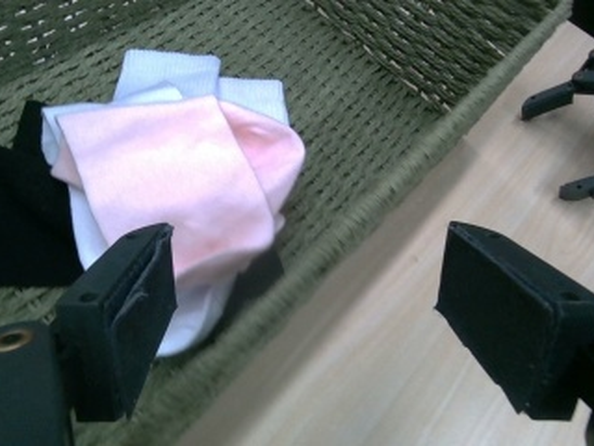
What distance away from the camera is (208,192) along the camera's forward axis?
19.5 centimetres

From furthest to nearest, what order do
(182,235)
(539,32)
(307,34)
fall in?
1. (307,34)
2. (539,32)
3. (182,235)

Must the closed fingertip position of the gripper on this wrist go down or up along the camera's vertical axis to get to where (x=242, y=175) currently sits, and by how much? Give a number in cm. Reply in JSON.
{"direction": "up", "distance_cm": 3.1}

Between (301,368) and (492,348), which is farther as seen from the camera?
(301,368)

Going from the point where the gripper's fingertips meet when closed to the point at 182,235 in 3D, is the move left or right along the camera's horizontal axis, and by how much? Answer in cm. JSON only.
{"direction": "left", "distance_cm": 5.6}

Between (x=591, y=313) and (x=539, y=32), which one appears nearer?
(x=591, y=313)

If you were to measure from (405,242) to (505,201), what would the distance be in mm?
102

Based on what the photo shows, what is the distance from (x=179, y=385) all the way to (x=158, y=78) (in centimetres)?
23.7

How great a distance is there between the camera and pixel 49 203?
0.205 meters

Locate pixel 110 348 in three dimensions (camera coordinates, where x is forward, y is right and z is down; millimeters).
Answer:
(65, -31, 21)

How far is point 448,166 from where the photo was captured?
0.328 metres

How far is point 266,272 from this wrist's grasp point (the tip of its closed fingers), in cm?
13.1

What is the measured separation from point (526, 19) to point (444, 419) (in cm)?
25.2

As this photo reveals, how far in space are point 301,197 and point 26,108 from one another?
183mm

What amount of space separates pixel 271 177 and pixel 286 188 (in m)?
0.011

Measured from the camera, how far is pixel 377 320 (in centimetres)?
25.5

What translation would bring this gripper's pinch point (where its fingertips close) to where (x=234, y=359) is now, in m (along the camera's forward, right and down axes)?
(0.001, -0.020, 0.032)

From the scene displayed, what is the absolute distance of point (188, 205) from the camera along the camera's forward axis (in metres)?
0.192

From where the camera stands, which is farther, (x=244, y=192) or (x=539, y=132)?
(x=539, y=132)

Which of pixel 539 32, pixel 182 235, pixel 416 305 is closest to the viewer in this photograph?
pixel 182 235

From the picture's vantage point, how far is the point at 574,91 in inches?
13.75

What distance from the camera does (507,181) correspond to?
0.336m

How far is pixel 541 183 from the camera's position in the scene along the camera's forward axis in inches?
13.60

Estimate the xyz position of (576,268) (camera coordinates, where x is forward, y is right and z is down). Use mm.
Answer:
(314, 208, 34)

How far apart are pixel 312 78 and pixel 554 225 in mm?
223

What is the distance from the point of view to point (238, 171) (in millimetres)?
203

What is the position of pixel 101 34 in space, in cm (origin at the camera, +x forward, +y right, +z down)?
(29.7, -15.0, -14.5)
